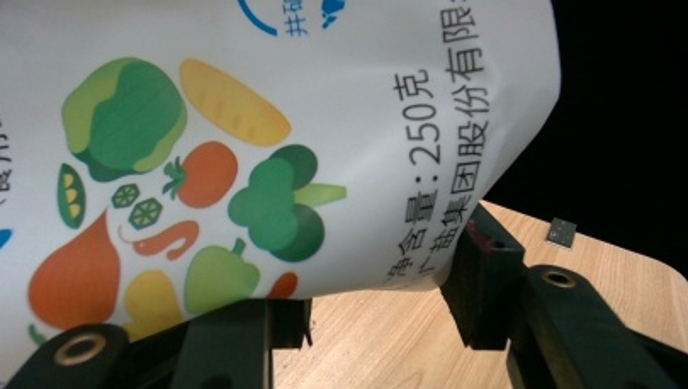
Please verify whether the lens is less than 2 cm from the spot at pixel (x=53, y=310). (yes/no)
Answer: No.
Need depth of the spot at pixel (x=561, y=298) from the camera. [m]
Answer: About 0.066 m.
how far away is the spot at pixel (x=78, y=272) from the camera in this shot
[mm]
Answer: About 60 mm.
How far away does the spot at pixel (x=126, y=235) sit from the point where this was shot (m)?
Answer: About 0.061 m.
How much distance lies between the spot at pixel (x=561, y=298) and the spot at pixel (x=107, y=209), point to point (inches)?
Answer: About 3.2 in.
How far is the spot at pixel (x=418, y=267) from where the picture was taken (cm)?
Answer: About 7.4 cm.
